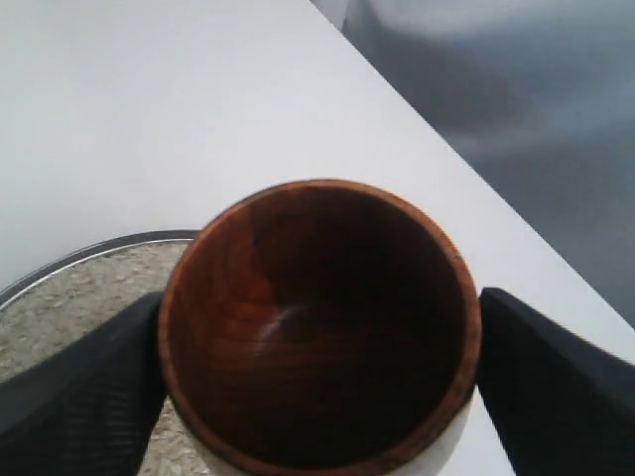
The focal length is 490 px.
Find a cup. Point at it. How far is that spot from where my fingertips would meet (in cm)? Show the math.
Where the fingertips would meet: pixel (323, 355), depth ≈ 12.0 cm
Cup: pixel (320, 314), depth ≈ 15.4 cm
Ahead = object depth − fingertip depth = 15.4 − 12.0 = 3.4 cm
Right of the fingertips ≈ 0.0 cm
Down from the fingertips ≈ -0.3 cm
Straight-line distance = √(ahead² + right² + down²) = √(3.4² + 0.0² + (-0.3)²) = 3.4 cm
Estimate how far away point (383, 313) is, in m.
0.147
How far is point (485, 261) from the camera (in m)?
0.369
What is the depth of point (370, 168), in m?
0.410
